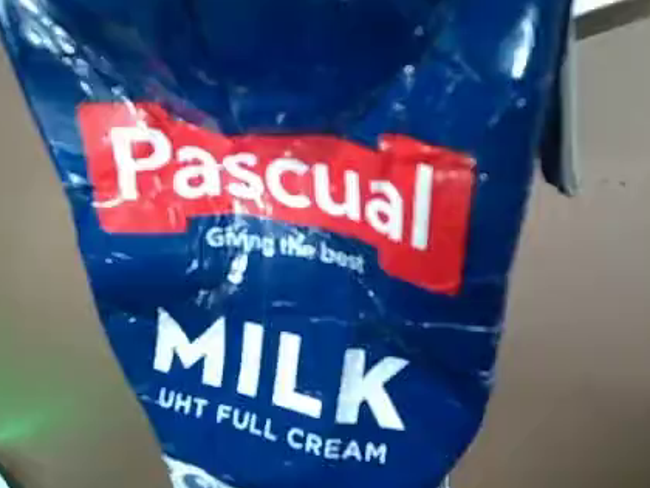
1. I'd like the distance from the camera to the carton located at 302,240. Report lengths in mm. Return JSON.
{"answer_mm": 83}
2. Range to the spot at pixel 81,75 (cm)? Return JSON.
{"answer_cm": 8.0}
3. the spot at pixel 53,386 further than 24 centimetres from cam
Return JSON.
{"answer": true}
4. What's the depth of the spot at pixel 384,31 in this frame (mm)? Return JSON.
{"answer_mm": 71}
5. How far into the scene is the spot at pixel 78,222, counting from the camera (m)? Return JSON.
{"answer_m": 0.089}
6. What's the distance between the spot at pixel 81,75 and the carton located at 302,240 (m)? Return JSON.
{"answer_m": 0.036}
